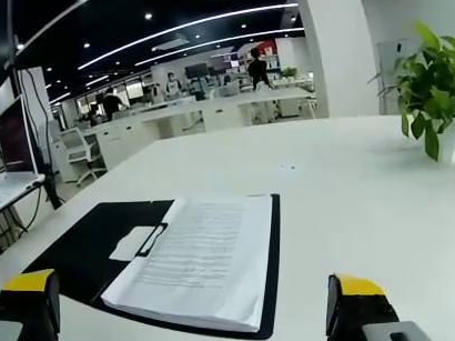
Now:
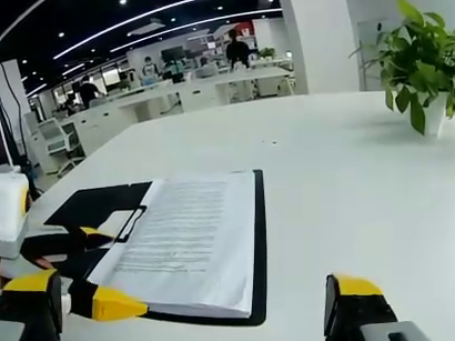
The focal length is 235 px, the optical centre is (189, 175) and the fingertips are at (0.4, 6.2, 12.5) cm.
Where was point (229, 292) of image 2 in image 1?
[240, 308]
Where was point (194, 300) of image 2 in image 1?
[208, 313]
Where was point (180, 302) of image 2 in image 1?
[194, 315]
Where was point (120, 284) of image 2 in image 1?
[139, 295]
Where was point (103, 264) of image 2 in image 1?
[124, 276]
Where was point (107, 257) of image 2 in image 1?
[127, 269]
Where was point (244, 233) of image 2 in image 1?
[259, 254]
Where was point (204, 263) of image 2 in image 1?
[220, 280]
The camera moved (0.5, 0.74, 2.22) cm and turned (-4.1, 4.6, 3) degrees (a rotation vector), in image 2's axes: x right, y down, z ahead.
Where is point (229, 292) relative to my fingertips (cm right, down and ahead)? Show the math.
Same point in image 1: (240, 308)
Lens distortion: too large to triangulate
Estimated depth ≈ 22.0 cm
Right of the camera ≈ 4.1 cm
Down from the camera ≈ 12.2 cm
From the fingertips = (right, down, depth) − fingertips = (4.1, 12.2, 22.0) − (0.4, 6.2, 12.5) = (3.7, 6.0, 9.5) cm
Between the fingers? no
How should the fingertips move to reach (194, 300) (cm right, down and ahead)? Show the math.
Same point in image 1: (208, 313)
Lens distortion: too large to triangulate
Estimated depth ≈ 22.1 cm
Right of the camera ≈ 0.6 cm
Down from the camera ≈ 13.1 cm
From the fingertips = (right, down, depth) − fingertips = (0.6, 13.1, 22.1) − (0.4, 6.2, 12.5) = (0.2, 6.9, 9.6) cm
Between the fingers? no
